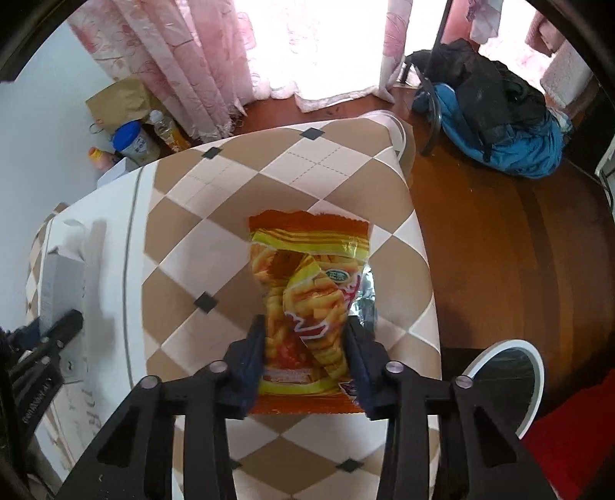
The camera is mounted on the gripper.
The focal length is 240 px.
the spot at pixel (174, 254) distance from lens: 150mm
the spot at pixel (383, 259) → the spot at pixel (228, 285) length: 95mm
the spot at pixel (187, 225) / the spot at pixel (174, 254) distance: 23mm
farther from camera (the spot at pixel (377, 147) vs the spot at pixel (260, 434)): the spot at pixel (377, 147)
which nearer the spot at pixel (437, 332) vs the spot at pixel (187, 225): the spot at pixel (437, 332)
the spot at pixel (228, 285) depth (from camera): 141mm
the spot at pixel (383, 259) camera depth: 134mm
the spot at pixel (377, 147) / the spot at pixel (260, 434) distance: 210mm
